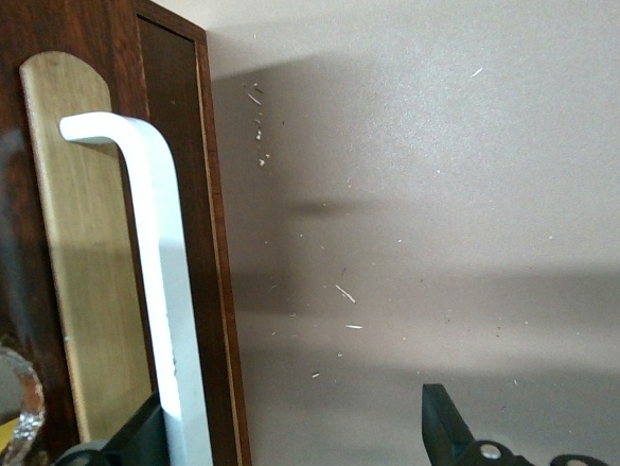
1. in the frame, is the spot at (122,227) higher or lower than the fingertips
higher
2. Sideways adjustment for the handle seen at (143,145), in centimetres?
left 4.7 centimetres
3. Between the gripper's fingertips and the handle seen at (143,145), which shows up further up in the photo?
the handle seen at (143,145)
